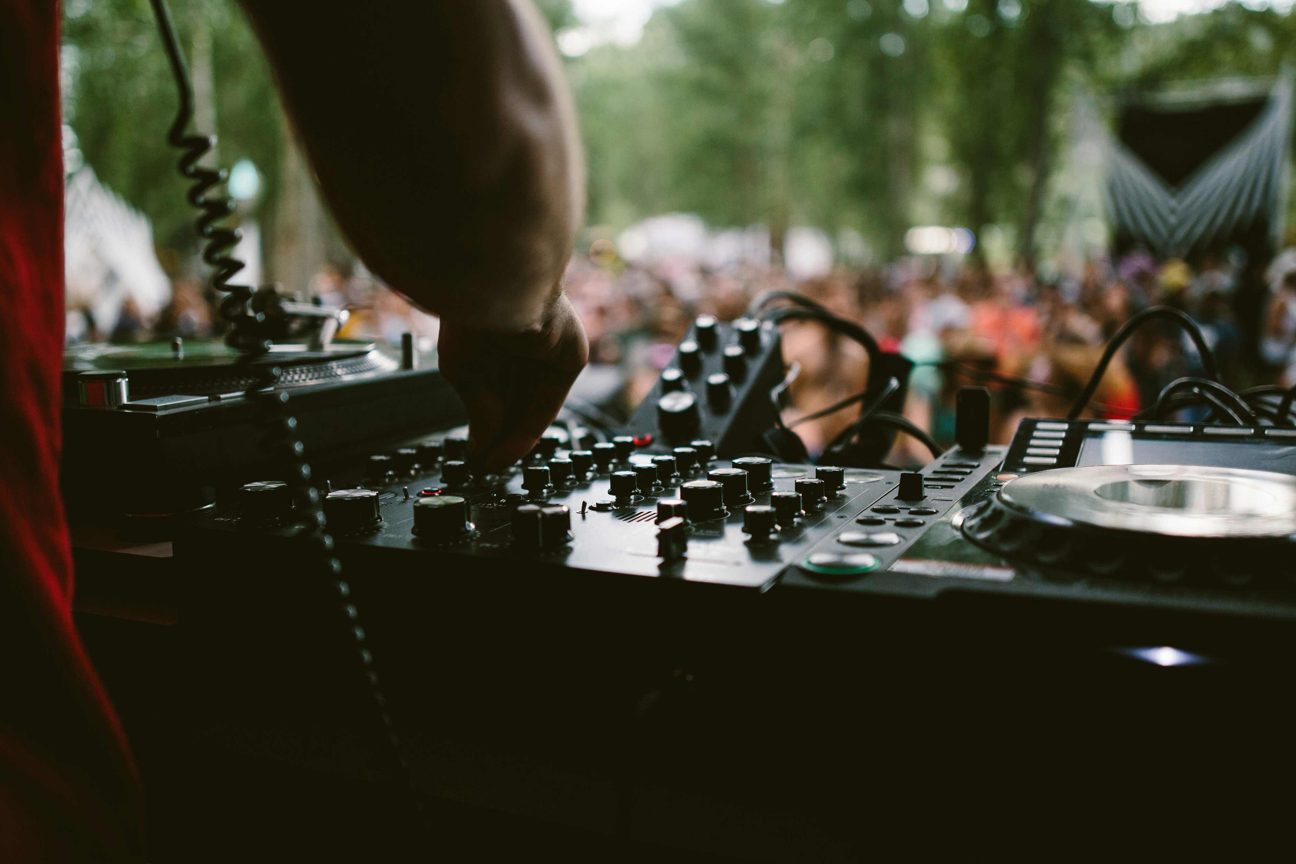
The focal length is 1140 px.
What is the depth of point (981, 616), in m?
0.629
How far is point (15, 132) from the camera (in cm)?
61.9
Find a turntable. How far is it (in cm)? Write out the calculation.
Location: (214, 420)
Opposite edges: (66, 439), (444, 381)
Size in pixels = √((444 − 66)² + (439 − 381)²) = 382 px
True size ≈ 32.4 cm
Depth = focal length × true size ÷ size in pixels = 1140 × 32.4 ÷ 382 = 96.7 cm
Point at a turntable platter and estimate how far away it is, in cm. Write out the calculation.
Location: (219, 365)
Opposite edges: (64, 368), (398, 363)
Size in pixels = √((398 − 64)² + (368 − 363)²) = 334 px
True size ≈ 31.5 cm
Depth = focal length × true size ÷ size in pixels = 1140 × 31.5 ÷ 334 = 107.5 cm
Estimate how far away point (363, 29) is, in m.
0.560
